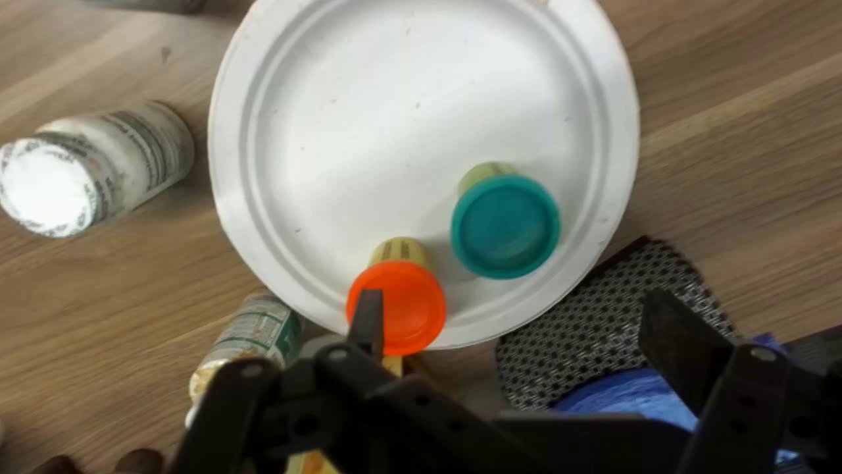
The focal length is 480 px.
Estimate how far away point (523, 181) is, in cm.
21.3
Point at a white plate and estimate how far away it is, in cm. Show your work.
Location: (408, 119)
Edges: (210, 175), (635, 175)
Size in the image = 635 - 210 = 425 px
Physical size ≈ 21.9 cm
Depth = focal length · physical size / size in the image = 480 · 21.9 / 425 = 24.7 cm
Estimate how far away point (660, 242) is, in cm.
26.8
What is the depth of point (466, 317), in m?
0.289
